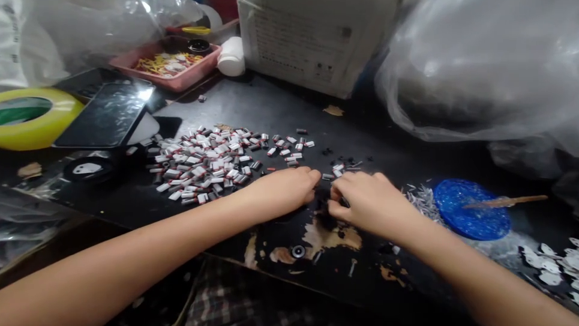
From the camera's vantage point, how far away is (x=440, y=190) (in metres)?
0.333

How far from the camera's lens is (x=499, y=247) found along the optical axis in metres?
0.298

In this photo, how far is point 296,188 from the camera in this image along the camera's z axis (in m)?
0.240

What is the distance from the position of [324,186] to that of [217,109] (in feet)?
0.992

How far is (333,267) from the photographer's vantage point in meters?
0.275

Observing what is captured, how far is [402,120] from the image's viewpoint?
364mm

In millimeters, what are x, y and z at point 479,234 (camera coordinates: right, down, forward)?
(302, 153, 299)

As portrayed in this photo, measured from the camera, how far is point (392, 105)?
0.341m

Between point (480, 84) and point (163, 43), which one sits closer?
point (480, 84)

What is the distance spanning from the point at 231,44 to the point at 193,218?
1.724 feet

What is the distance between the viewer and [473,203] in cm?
30.3

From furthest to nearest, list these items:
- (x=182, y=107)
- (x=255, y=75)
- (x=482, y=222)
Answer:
(x=255, y=75) → (x=182, y=107) → (x=482, y=222)

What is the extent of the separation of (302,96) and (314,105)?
1.91 inches

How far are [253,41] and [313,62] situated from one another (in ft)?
0.474

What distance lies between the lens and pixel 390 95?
1.069 feet

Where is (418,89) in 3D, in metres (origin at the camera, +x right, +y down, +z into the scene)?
(0.264, -0.202, 0.349)

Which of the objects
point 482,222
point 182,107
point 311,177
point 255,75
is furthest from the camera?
point 255,75

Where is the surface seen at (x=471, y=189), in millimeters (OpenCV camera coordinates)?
(337, 66, 337)

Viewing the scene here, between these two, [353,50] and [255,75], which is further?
[255,75]

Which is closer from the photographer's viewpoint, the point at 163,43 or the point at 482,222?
the point at 482,222

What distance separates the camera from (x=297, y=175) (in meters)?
0.259

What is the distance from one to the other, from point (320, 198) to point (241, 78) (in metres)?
0.421

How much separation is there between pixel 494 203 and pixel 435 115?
9.95 inches
